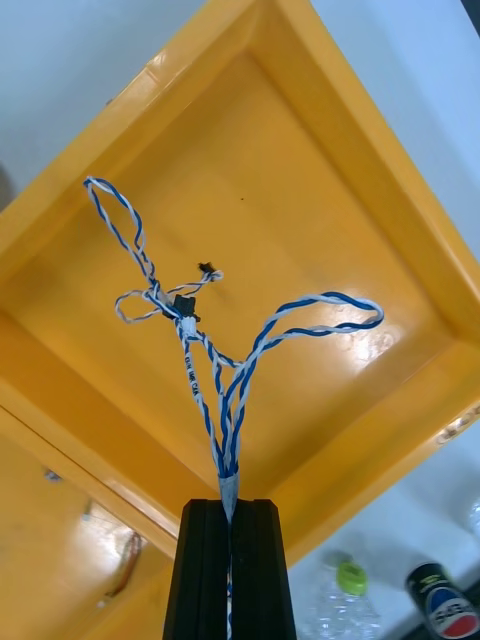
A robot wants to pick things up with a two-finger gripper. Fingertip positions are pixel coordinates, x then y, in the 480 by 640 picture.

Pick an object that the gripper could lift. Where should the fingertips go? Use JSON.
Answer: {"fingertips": [[168, 348], [217, 328]]}

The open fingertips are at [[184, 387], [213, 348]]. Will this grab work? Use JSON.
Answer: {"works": false, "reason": "misses"}

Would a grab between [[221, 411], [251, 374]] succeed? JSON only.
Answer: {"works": true}

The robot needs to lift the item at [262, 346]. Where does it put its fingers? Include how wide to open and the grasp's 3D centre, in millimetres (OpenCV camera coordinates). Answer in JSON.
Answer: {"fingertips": [[212, 359], [259, 415]], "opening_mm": 66, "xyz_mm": [4, 57, 327]}

